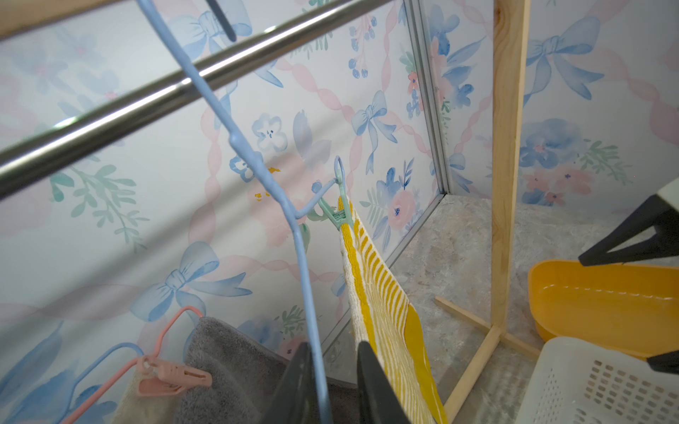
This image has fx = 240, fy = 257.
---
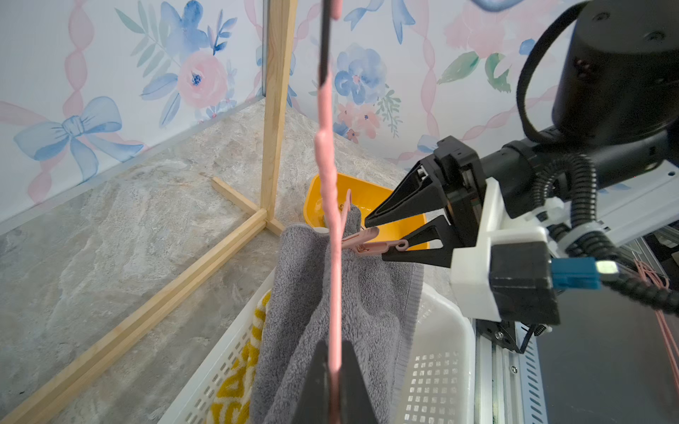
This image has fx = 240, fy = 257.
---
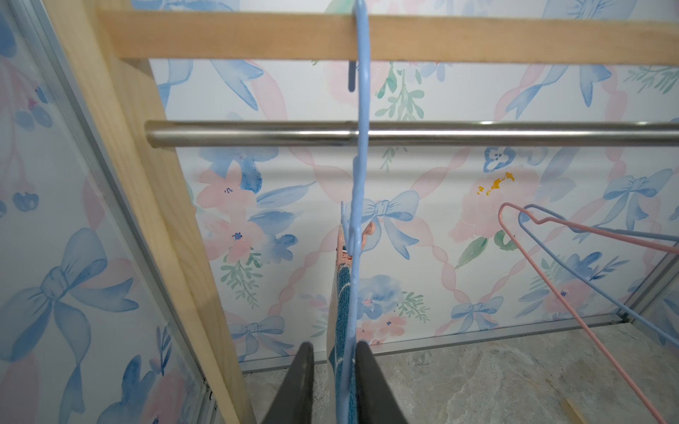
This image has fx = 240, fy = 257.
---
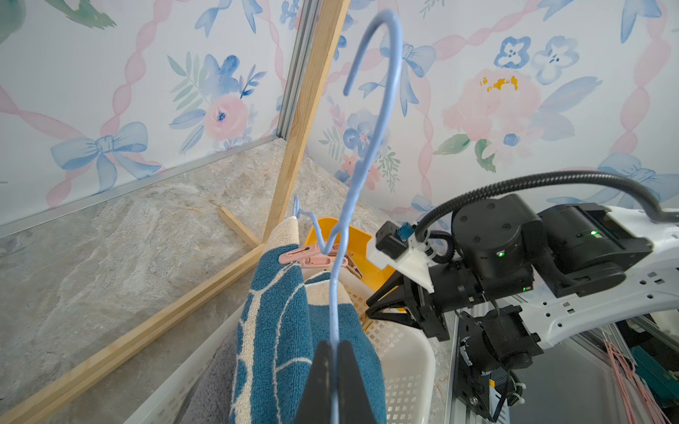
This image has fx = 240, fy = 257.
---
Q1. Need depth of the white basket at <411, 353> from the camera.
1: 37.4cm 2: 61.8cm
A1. 1

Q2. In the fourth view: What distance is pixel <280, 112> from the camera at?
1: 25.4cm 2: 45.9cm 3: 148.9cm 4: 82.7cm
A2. 4

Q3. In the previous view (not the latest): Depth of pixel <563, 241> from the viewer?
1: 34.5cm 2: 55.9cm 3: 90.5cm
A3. 2

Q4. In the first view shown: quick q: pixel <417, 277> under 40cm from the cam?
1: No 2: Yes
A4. 1

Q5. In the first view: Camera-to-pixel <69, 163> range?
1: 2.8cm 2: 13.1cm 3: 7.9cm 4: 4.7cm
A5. 3

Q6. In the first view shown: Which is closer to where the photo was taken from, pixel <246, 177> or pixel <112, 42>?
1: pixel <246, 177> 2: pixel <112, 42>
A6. 2

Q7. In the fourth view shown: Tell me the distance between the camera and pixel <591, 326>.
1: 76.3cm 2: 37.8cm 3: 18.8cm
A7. 2

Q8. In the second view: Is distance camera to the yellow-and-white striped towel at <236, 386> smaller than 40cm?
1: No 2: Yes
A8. 2

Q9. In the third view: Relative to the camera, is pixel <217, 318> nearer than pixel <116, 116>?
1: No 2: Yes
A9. 1

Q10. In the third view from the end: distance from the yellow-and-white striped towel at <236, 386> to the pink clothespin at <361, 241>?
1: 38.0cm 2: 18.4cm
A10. 2

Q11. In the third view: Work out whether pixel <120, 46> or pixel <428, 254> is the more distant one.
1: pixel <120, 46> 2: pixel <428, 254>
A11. 2

